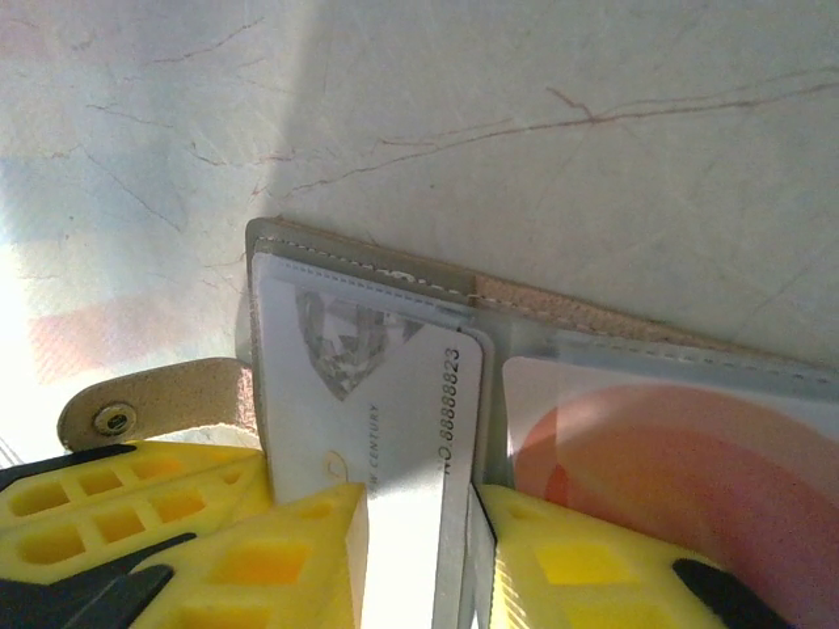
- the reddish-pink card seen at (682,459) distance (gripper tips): 44 millimetres
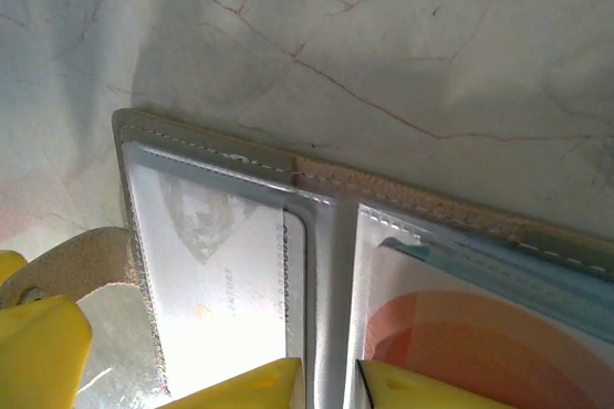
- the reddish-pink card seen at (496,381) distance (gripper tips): 34 millimetres
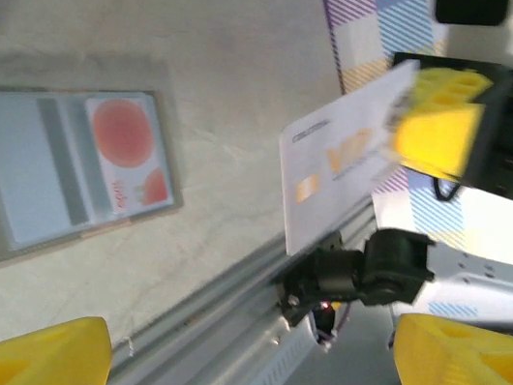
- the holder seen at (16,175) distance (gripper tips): 201 millimetres
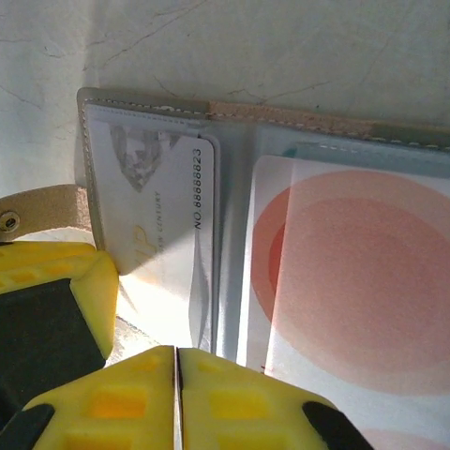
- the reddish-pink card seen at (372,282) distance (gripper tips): 54 millimetres
